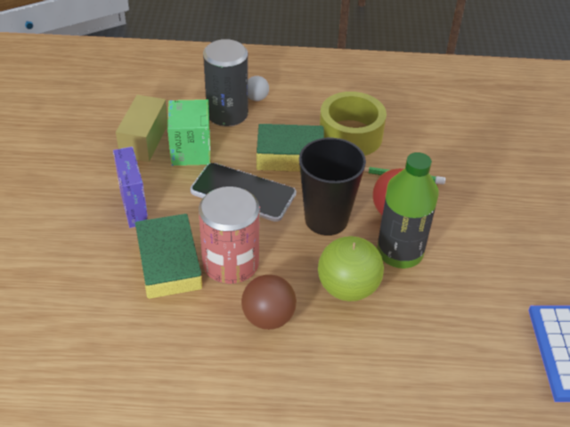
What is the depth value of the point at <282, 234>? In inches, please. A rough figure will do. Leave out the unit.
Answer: 42
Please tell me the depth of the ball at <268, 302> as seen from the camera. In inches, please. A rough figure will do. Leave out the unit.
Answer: 36
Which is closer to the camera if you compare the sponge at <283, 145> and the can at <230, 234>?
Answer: can
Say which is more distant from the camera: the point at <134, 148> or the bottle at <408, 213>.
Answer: point at <134, 148>
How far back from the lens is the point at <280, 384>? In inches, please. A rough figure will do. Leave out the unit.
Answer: 35
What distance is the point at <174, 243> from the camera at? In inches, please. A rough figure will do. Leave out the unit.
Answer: 39
